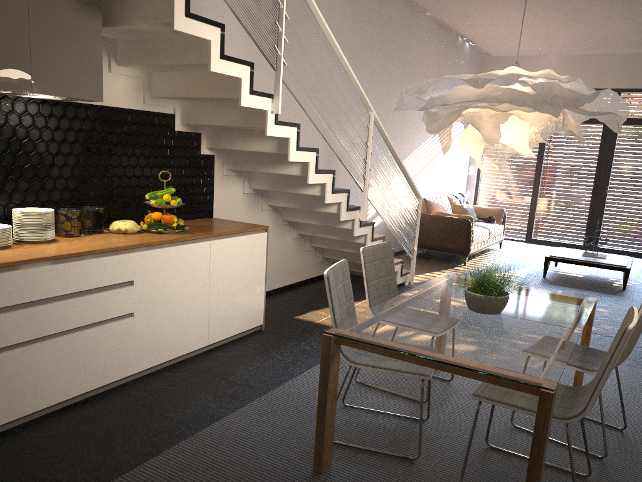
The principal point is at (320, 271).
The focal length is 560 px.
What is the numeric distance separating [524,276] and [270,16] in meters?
5.43

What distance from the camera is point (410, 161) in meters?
8.50

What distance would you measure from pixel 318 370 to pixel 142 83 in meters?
2.39

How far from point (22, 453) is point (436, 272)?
19.1 feet

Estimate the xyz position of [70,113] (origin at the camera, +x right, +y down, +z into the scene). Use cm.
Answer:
(-158, -100, 350)

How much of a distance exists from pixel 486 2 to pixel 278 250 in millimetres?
4114

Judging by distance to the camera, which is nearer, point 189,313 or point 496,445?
point 496,445

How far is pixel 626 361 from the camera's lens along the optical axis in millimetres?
4526

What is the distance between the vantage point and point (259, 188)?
16.7 ft

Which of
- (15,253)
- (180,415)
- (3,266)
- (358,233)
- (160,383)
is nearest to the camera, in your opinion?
(3,266)

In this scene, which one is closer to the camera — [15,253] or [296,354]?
[15,253]

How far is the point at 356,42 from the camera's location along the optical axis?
6.47 metres

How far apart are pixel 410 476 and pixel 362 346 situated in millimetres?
726

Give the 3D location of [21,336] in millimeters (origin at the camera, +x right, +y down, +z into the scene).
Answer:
(-1525, 328, 2828)

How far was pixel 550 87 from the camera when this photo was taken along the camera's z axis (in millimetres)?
2462

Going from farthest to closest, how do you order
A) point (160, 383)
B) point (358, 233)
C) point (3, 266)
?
point (358, 233), point (160, 383), point (3, 266)

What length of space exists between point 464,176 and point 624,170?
9.17ft

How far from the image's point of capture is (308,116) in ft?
13.7

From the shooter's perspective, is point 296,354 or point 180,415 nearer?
point 180,415

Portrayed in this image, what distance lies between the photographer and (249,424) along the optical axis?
121 inches

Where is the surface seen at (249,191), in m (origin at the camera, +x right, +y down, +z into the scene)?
(-0.67, -0.75, 5.17)

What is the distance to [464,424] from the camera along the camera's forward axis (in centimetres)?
325

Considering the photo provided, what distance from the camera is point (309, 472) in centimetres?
266
